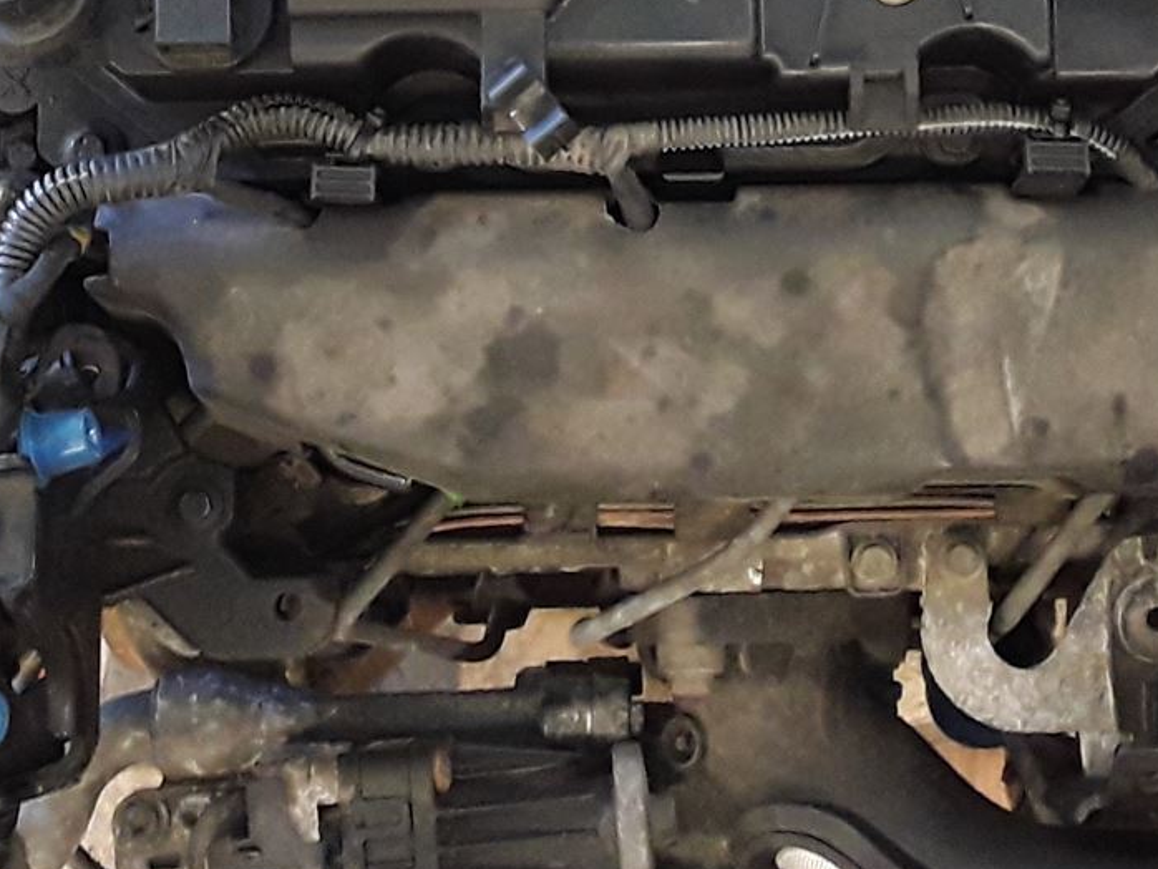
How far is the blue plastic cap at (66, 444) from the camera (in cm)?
75.0
